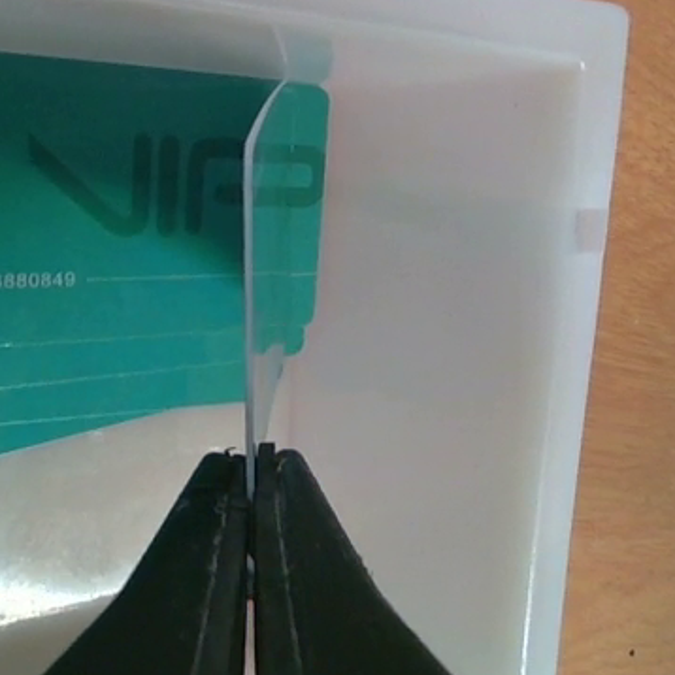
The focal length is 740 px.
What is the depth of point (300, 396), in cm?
17.9
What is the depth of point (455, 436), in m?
0.133
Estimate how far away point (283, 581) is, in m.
0.065
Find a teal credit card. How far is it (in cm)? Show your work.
Location: (36, 198)
Endpoints: (41, 342), (63, 58)
Size in pixels = sqrt((63 - 41)^2 + (342 - 58)^2) = 285 px
Real size ≈ 5.4 cm
Depth = focal length * real size / size in pixels = 740 * 5.4 / 285 = 14.0 cm
